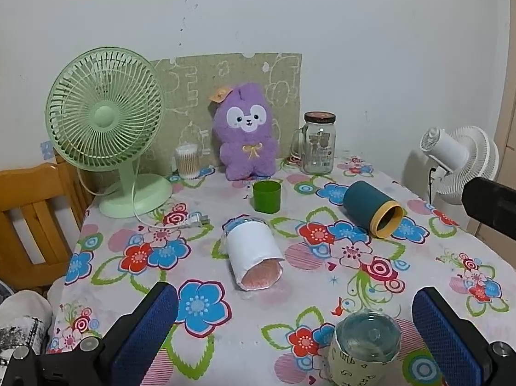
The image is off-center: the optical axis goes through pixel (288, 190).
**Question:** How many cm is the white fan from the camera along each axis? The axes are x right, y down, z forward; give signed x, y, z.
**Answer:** [54.8, -14.5, 80.1]

